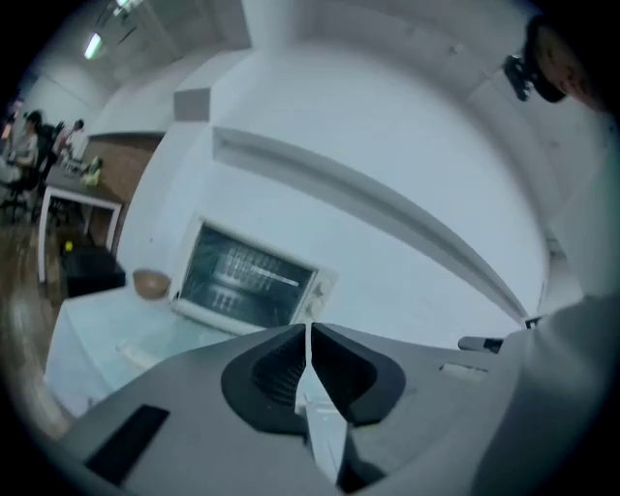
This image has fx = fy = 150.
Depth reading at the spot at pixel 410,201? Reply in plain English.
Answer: About 62.6 cm.
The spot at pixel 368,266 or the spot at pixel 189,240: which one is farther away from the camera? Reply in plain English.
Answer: The spot at pixel 368,266.
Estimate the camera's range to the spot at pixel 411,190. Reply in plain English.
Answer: Somewhere near 61.5 cm.
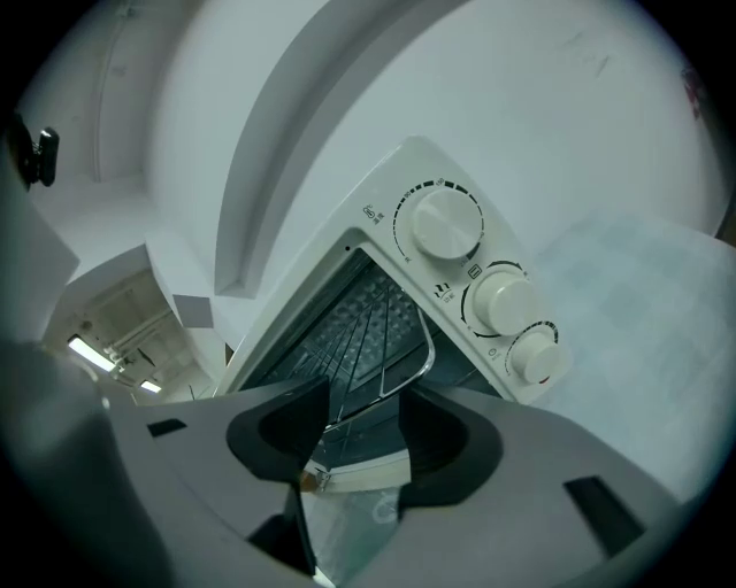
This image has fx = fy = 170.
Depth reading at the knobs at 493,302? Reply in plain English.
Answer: About 8.4 cm.
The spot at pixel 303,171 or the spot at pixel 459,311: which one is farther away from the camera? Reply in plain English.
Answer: The spot at pixel 303,171.
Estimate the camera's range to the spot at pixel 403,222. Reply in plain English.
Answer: Somewhere near 9.5 cm.
